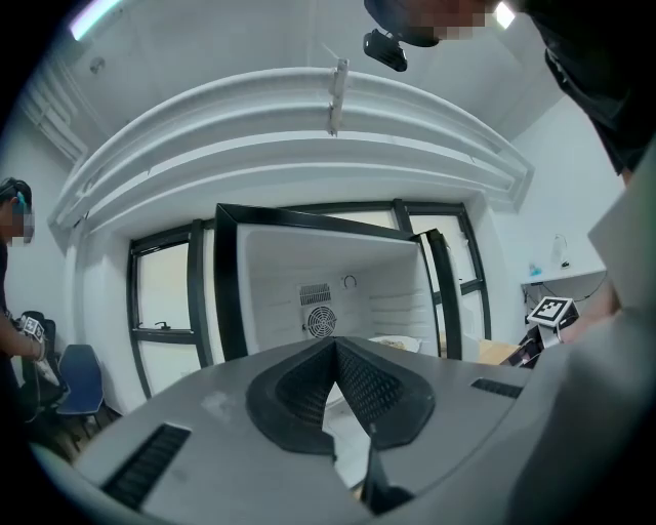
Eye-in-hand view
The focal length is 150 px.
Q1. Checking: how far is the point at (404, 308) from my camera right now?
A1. 14.8 in

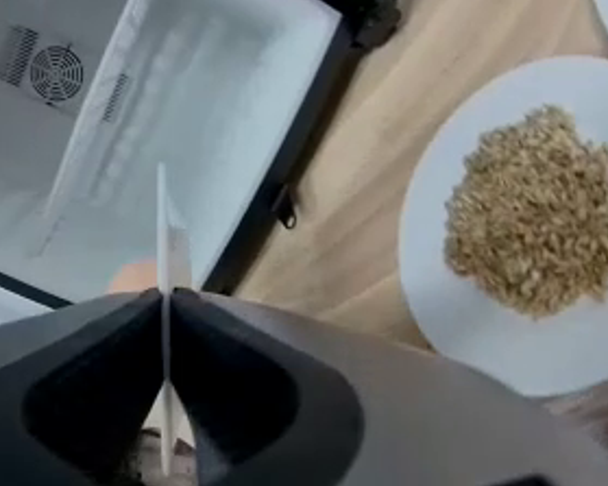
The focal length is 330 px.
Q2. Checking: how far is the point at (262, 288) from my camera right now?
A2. 13.7 in

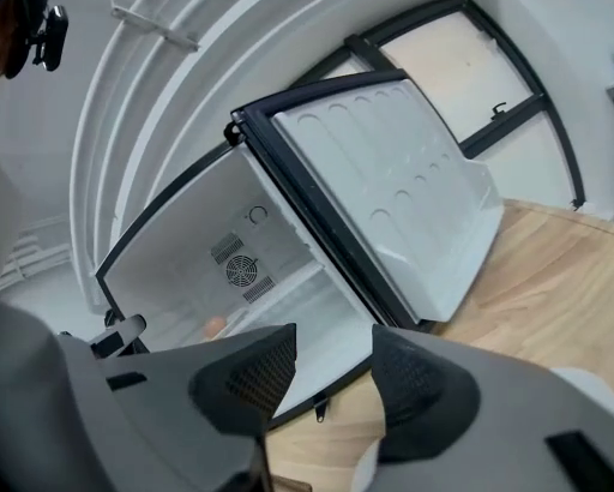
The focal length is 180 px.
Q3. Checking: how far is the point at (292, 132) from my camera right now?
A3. 8.4 in

